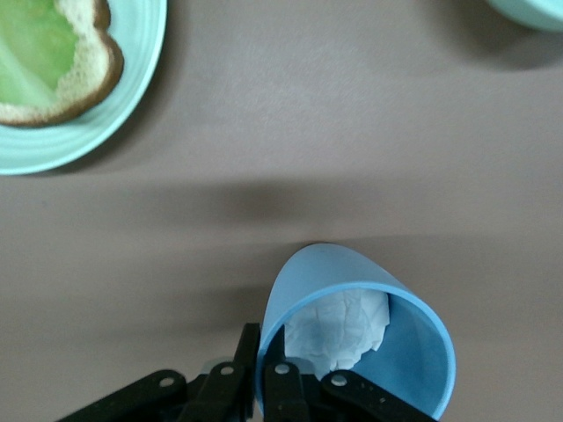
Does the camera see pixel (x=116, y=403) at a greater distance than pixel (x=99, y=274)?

No.

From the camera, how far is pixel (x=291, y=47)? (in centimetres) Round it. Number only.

21

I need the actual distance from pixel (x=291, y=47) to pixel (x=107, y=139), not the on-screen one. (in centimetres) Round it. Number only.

13

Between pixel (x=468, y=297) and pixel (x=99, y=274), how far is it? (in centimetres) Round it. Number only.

26

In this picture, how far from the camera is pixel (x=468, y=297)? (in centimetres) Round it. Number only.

24

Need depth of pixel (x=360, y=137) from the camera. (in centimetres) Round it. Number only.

22

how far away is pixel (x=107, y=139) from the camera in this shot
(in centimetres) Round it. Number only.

22

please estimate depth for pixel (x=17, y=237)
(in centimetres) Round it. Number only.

23

